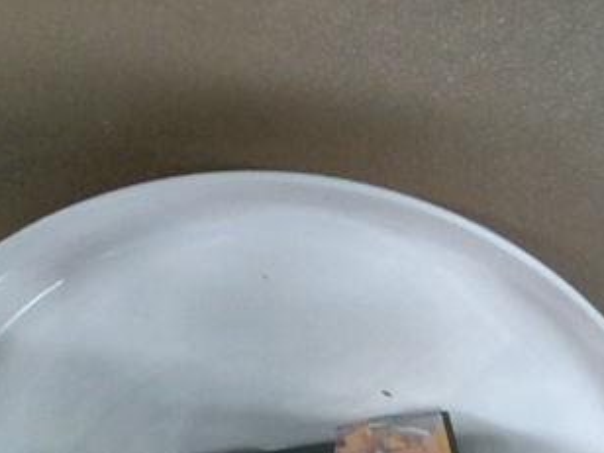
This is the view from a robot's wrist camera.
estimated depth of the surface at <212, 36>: 6 inches
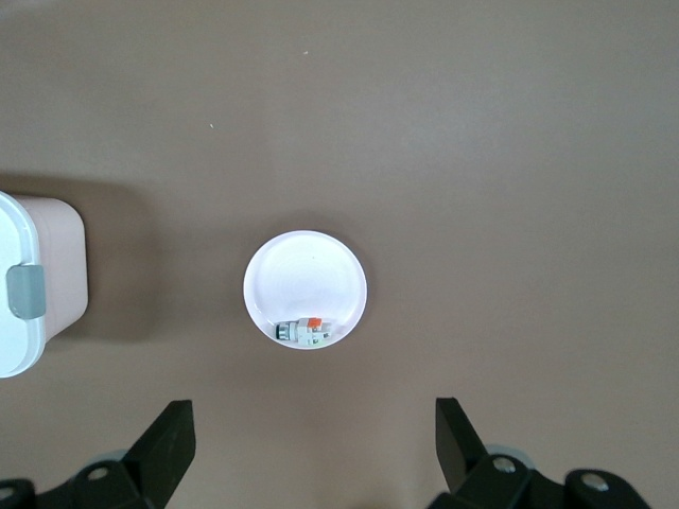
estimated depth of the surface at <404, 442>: 27 inches
